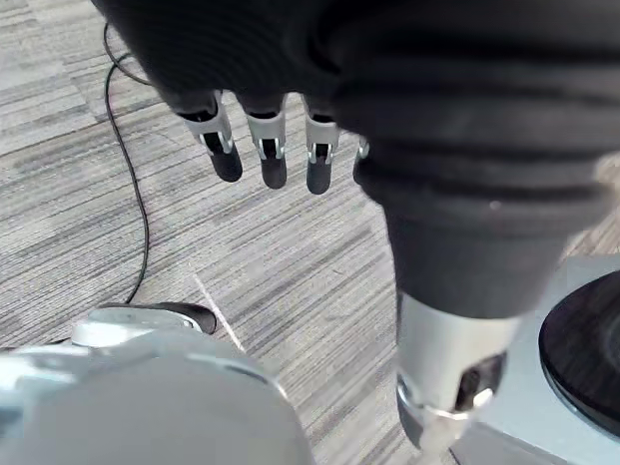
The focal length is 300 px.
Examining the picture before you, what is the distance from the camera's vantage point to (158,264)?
544 millimetres

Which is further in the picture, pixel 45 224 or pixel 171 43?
pixel 45 224

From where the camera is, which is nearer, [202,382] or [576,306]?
[202,382]

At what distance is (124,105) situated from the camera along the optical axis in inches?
21.83

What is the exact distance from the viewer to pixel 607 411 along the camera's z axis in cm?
39.7

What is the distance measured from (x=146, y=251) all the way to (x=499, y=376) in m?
0.57

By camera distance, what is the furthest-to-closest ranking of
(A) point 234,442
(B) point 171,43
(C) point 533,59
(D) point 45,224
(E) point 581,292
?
(E) point 581,292, (D) point 45,224, (A) point 234,442, (B) point 171,43, (C) point 533,59

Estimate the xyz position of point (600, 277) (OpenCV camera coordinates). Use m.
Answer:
(0.609, 0.095, 0.607)

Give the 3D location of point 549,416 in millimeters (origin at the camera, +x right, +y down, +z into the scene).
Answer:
(375, 289, 451)

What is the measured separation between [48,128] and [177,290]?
336 millimetres

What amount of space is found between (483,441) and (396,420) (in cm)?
19.6

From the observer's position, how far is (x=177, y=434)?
12.8 centimetres

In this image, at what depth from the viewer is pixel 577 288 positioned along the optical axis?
0.62 metres

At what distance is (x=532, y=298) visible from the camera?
60mm

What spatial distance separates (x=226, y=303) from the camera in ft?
1.89

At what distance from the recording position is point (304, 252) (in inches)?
25.47

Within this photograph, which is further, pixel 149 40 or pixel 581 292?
pixel 581 292

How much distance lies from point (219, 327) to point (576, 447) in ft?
1.90

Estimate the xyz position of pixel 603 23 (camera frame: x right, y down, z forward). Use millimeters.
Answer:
(36, -26, 36)

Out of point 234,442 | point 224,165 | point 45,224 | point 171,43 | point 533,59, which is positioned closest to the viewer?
point 533,59

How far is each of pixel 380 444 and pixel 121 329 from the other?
65.0 centimetres

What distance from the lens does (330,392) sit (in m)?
0.62

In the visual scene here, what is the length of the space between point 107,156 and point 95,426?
535 mm
